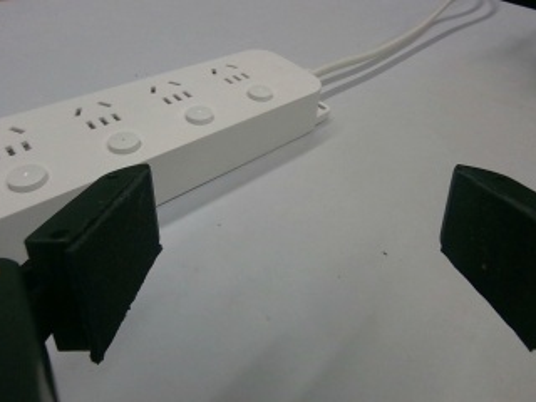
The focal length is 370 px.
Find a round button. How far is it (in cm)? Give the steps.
Pixel: (27, 180)
Endpoints: (7, 178), (47, 178)
Apparent span = 47 − 7 = 40 px
Physical span ≈ 1.5 cm
Distance from the camera = focal length × physical span ÷ apparent span = 370 × 1.5 ÷ 40 = 13.9 cm
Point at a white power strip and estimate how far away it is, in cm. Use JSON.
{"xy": [191, 121], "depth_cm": 18.8}
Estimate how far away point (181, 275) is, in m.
0.161
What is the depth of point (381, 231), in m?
0.191
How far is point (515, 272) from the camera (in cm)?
7.8
